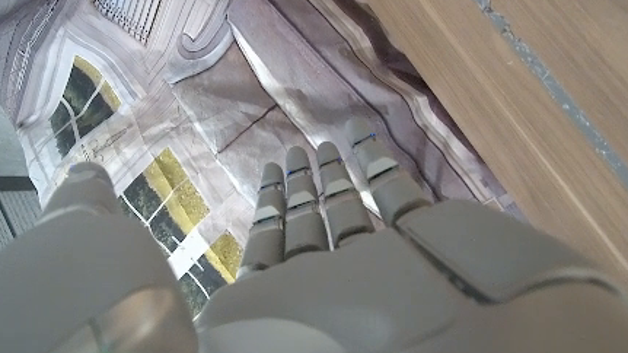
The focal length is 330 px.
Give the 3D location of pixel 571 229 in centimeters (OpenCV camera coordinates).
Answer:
(31.0, 6.0, 44.0)

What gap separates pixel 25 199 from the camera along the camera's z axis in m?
1.39

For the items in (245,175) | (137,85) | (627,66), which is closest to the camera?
(627,66)

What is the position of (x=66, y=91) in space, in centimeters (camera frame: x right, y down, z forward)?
(-60.1, -19.0, 72.3)

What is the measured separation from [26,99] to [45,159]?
6.27 inches

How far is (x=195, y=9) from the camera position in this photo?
1.988 feet

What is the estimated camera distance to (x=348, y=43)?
58.1cm

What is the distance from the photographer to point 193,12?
2.001 ft

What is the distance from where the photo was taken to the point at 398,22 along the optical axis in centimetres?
52.8

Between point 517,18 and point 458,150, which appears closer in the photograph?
point 517,18

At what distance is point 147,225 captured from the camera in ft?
1.94

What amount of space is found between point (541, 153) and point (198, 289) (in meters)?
0.56

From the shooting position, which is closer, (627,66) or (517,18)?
(627,66)

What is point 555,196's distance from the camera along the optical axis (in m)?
0.42

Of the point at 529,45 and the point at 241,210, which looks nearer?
the point at 529,45

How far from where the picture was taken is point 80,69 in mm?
698

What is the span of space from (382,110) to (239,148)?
10.21 inches

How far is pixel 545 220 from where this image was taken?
493mm

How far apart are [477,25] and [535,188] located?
225mm

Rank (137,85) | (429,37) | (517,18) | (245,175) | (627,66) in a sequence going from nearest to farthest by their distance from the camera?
(627,66)
(517,18)
(429,37)
(245,175)
(137,85)

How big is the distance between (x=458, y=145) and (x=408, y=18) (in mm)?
216

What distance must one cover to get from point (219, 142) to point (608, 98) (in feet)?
1.65

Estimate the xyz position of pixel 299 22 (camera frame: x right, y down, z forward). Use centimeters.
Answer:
(-3.0, -24.9, 57.8)
